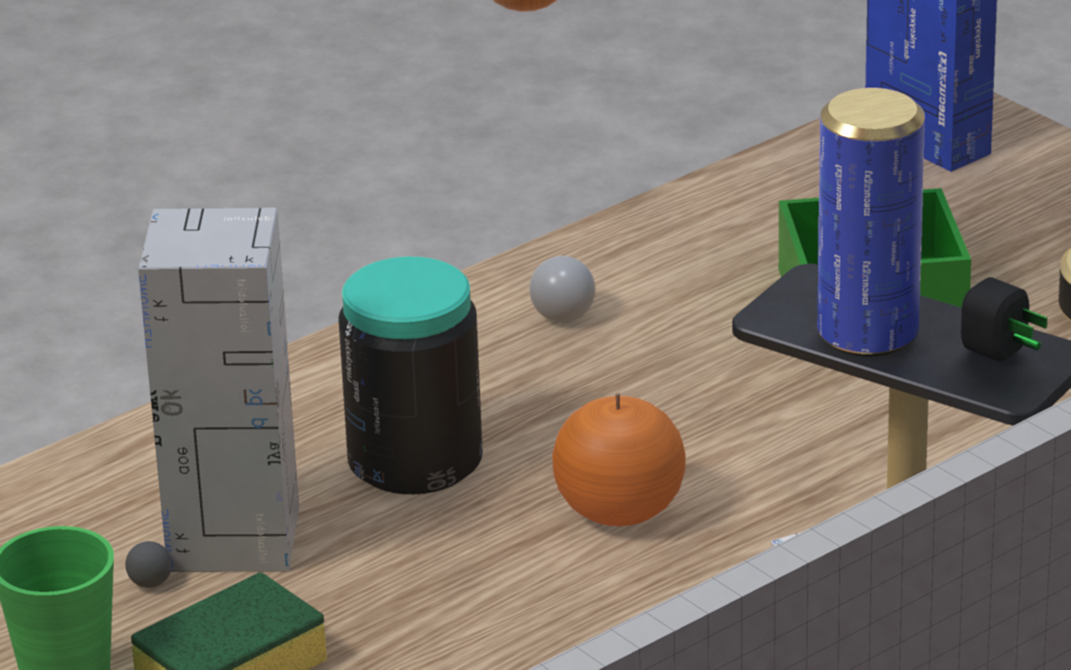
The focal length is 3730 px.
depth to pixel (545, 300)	7.8ft
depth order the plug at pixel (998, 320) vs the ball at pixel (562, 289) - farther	the ball
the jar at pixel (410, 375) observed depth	7.2ft
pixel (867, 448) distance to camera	7.5ft
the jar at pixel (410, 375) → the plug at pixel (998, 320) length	1.4ft
